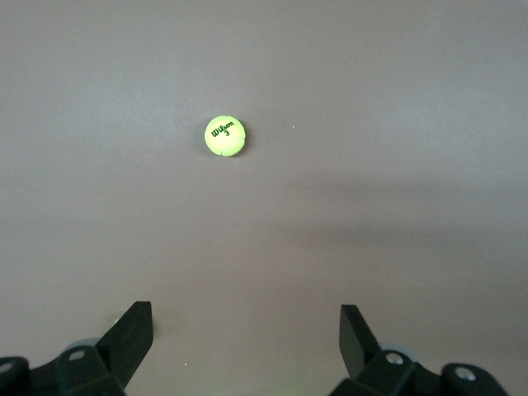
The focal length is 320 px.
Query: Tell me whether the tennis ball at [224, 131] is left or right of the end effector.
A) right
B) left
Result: B
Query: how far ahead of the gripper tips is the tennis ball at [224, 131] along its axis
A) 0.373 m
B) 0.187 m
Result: A
